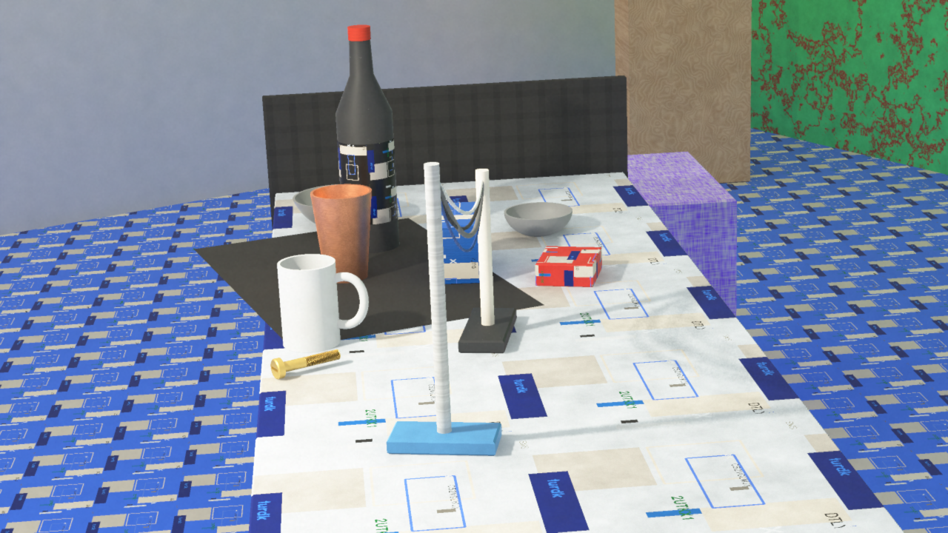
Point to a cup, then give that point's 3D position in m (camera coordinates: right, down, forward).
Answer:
(344,226), at (-0.163, -0.051, 2.103)

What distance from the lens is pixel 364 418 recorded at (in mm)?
1688

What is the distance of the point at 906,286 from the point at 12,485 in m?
2.230

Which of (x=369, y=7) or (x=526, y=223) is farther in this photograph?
(x=369, y=7)

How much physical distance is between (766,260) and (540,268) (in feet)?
8.098

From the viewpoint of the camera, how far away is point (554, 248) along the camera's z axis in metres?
2.148

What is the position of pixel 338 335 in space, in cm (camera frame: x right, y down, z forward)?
(-15.5, 7.9, 190.4)

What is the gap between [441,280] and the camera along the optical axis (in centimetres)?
155.9

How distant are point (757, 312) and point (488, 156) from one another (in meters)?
1.577

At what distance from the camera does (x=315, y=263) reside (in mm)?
1919

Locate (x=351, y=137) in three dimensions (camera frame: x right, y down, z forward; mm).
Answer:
(-162, -171, 2217)

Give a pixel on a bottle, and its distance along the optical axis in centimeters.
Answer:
[368, 141], 221.6 centimeters

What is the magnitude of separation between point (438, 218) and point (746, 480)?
0.368 meters

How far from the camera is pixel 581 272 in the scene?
2073mm

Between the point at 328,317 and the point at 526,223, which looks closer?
the point at 328,317

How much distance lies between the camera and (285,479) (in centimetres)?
155.1

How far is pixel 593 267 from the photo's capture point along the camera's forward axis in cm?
207.5

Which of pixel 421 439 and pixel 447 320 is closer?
pixel 421 439

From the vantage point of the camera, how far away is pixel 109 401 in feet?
11.941
